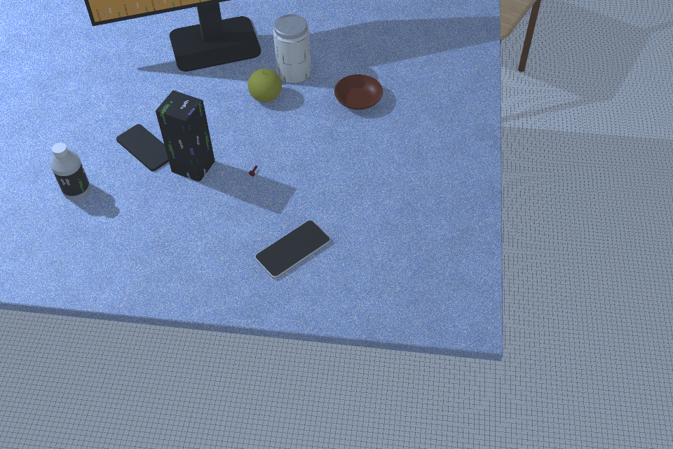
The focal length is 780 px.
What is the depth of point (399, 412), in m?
2.362
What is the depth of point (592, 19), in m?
3.487
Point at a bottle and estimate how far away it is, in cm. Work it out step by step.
Pixel: (69, 172)
Opposite edges: (55, 176), (81, 165)
Apparent size = √((81 − 55)² + (176 − 165)²) = 28 px
Actual size ≈ 5.8 cm
Depth = focal length × actual size ÷ apparent size = 780 × 5.8 ÷ 28 = 161.6 cm
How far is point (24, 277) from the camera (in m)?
1.610
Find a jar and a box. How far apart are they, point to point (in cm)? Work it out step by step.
Jar: pixel (291, 48), depth ≈ 186.5 cm
Box: pixel (186, 135), depth ≈ 164.8 cm
Gap across the image ≈ 31.4 cm
Depth gap = 186.5 − 164.8 = 21.7 cm
Straight-line distance = √(gap across the image² + depth gap²) = √(31.4² + 21.7²) = 38.2 cm
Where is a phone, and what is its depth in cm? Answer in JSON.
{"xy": [144, 146], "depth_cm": 182.0}
